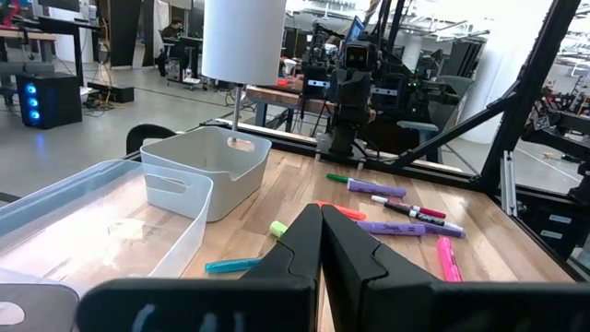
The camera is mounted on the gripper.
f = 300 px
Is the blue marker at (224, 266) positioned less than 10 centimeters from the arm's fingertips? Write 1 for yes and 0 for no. 0
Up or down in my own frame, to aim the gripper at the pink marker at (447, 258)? down
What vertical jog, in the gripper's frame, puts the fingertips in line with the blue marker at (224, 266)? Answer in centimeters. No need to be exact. down by 16
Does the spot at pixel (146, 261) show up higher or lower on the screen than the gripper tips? lower
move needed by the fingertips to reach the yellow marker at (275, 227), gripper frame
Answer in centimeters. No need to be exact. left by 4 / down by 16 / forward by 27
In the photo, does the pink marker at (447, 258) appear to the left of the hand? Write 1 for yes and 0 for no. 0
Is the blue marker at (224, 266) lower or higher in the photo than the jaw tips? lower
